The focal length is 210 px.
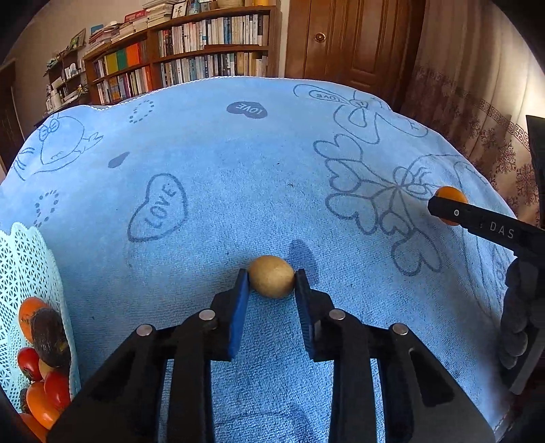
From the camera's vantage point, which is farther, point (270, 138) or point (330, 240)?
point (270, 138)

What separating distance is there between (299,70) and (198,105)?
1.152 meters

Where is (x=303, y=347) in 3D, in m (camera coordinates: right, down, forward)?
(0.019, 0.072, 0.106)

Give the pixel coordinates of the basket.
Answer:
(27, 259)

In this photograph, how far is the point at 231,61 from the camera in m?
0.973

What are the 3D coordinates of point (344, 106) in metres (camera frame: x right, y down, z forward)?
(0.148, -0.231, 0.352)

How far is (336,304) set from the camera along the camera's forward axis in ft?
0.407

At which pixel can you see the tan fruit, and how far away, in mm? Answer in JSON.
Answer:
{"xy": [271, 277], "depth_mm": 110}

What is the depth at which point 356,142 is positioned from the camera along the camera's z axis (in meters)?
0.262

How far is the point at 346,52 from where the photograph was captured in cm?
92.8

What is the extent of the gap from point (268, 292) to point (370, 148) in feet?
0.814

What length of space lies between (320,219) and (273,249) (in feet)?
0.161

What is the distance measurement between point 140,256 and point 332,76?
1.445m

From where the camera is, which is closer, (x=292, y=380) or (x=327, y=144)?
(x=292, y=380)

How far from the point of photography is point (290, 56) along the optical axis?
1.031m

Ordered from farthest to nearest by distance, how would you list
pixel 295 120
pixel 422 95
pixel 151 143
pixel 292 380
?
pixel 422 95 > pixel 295 120 > pixel 151 143 > pixel 292 380

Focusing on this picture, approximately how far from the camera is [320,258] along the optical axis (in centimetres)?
14.7

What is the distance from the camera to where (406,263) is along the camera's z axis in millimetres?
145

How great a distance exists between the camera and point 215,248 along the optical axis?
0.480ft
